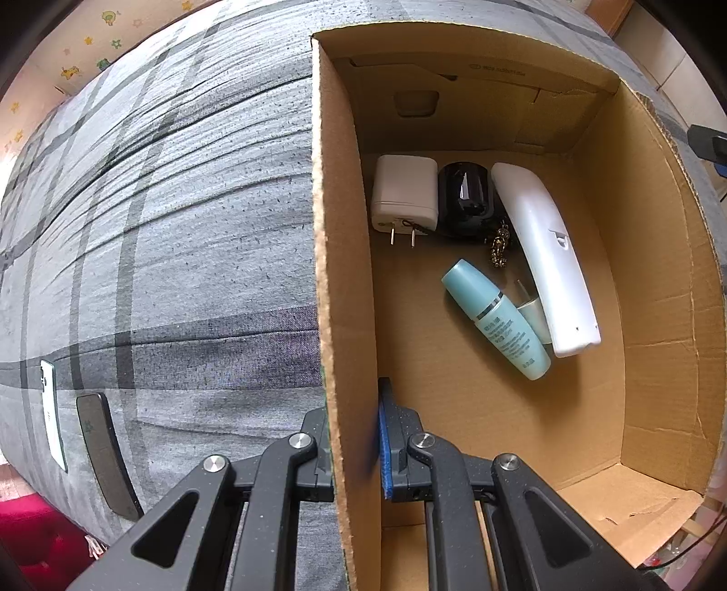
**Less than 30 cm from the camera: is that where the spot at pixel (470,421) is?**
yes

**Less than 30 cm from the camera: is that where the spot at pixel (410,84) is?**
yes

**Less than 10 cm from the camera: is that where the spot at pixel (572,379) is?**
no

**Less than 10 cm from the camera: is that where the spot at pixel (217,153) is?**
no

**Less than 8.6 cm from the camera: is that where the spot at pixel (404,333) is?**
no

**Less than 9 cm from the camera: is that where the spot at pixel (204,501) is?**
yes

